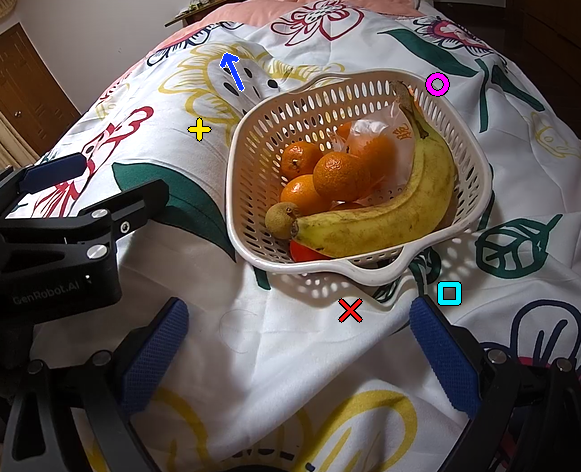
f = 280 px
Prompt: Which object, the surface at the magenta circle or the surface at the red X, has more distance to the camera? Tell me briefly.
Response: The surface at the magenta circle.

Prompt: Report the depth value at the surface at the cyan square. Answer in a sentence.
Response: It's about 14.5 centimetres away.

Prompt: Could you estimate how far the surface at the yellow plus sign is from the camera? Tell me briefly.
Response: Looks like 19.2 centimetres.

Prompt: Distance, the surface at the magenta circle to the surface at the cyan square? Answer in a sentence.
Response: It's about 21.6 centimetres.

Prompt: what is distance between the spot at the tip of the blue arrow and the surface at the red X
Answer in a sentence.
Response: I'd say 31.8 centimetres.

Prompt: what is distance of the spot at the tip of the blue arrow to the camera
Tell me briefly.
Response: Somewhere near 28.2 centimetres.

